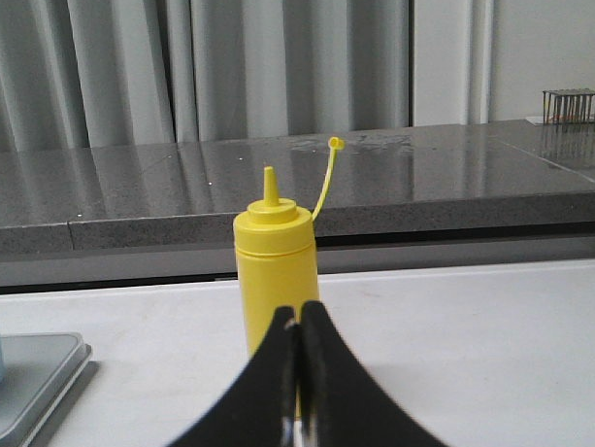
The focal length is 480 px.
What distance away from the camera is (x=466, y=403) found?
0.397 metres

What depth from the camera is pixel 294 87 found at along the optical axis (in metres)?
1.193

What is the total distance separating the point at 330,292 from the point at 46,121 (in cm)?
100.9

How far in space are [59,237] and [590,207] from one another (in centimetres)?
67.2

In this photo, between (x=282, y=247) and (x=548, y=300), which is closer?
(x=282, y=247)

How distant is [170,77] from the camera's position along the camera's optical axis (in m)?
1.192

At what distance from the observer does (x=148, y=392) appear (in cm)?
44.5

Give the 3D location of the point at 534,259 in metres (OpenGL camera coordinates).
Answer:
(0.315, -0.048, -0.641)

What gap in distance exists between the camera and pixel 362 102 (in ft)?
3.945

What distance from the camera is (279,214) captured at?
0.346 m

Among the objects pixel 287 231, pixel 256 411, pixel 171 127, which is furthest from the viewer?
pixel 171 127

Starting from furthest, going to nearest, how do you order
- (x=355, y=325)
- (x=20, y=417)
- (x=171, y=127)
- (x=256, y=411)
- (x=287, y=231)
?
1. (x=171, y=127)
2. (x=355, y=325)
3. (x=20, y=417)
4. (x=287, y=231)
5. (x=256, y=411)

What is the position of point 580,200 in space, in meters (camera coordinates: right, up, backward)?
(0.350, 0.028, -0.594)

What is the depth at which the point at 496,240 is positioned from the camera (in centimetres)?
64.2

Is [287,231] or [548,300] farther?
[548,300]

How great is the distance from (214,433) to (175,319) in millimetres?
523

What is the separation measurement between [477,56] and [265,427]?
1.214m

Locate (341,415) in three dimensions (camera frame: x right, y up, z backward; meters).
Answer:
(0.006, -0.028, -0.070)

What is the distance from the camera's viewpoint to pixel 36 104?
1222 mm

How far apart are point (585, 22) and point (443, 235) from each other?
807mm

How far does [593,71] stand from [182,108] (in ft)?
3.258

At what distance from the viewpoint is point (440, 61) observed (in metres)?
1.130
